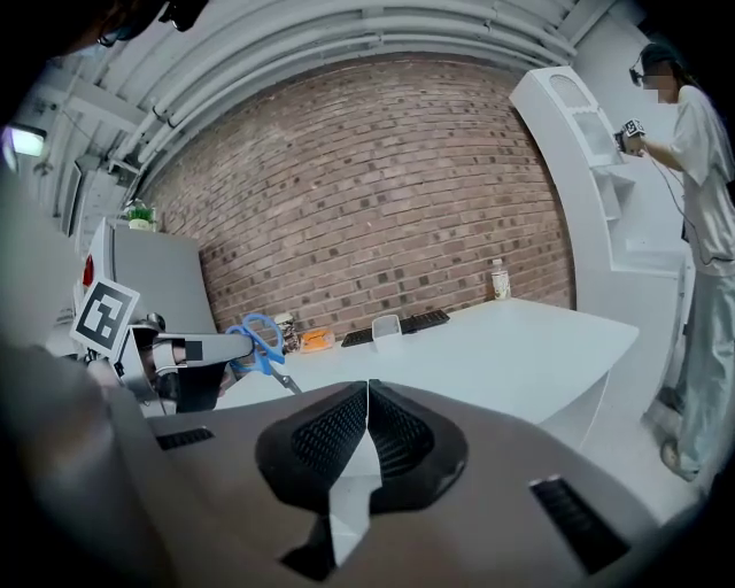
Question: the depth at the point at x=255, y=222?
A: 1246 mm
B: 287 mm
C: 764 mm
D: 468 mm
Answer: C

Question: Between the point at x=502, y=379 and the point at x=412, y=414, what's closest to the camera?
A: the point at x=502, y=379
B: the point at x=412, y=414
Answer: B

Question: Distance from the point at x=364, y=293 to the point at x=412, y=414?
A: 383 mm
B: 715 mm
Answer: B

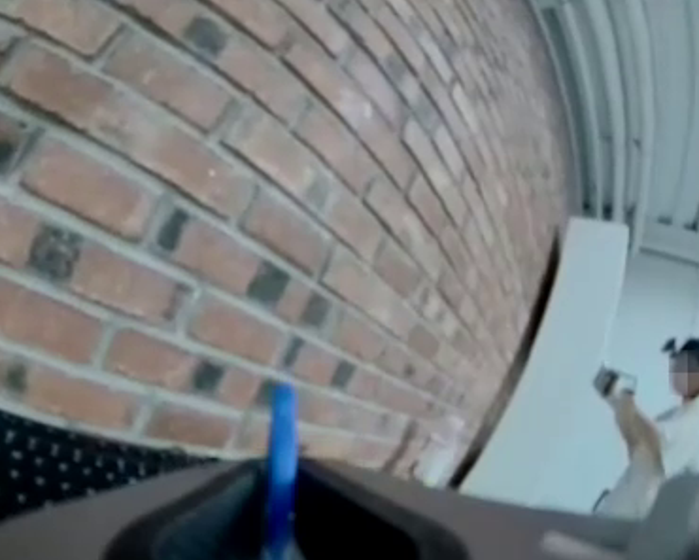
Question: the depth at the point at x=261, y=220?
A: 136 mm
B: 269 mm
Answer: B

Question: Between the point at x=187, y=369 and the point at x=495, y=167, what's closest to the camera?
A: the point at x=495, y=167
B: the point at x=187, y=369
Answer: B

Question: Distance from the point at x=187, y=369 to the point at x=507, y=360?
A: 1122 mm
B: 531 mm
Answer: A

